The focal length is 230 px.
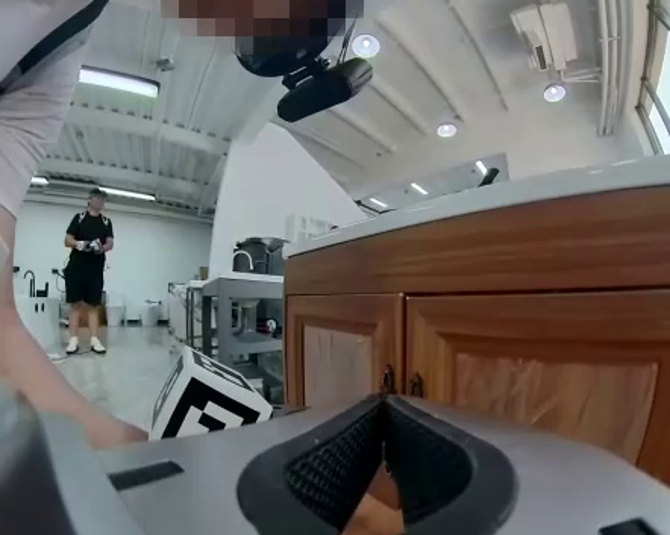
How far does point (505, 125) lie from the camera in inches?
198.67

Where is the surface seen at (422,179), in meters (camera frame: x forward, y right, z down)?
(7.679, 3.099, -3.297)

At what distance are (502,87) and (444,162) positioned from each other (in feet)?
9.800

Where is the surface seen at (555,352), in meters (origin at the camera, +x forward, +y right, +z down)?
(0.121, 0.173, 0.068)

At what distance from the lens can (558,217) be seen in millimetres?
127

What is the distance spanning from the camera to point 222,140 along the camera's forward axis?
3.218 m

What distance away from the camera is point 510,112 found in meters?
4.867

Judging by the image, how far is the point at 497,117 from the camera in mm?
5180

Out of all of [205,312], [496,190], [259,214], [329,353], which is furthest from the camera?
[259,214]

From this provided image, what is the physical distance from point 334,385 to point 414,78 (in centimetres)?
754.8

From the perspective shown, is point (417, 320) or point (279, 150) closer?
point (417, 320)

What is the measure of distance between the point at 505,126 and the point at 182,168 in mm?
8341

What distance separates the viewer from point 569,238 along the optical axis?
0.120m

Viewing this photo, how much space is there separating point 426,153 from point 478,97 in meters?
2.568

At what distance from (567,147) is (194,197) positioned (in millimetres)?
9415

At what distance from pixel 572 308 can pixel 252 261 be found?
2707 millimetres

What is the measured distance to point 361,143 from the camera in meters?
7.842

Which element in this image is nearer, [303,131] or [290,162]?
[290,162]

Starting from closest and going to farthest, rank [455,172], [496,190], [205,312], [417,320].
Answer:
1. [496,190]
2. [417,320]
3. [205,312]
4. [455,172]

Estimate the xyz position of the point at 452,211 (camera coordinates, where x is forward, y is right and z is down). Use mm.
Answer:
(205, 116, -58)

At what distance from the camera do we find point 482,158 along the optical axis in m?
5.741

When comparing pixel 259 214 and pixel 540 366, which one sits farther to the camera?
pixel 259 214

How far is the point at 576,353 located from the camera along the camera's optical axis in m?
0.107
